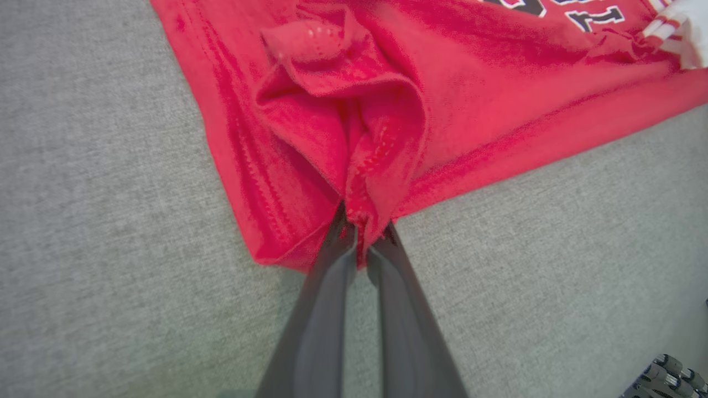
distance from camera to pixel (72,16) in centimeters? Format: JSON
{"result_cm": 10.3}
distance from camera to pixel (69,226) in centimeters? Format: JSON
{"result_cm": 8.5}
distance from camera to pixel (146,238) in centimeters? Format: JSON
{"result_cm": 9.0}
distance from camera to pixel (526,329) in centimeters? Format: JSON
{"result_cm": 11.8}
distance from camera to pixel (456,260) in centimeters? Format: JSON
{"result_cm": 11.4}
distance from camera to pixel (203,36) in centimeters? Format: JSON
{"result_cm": 10.8}
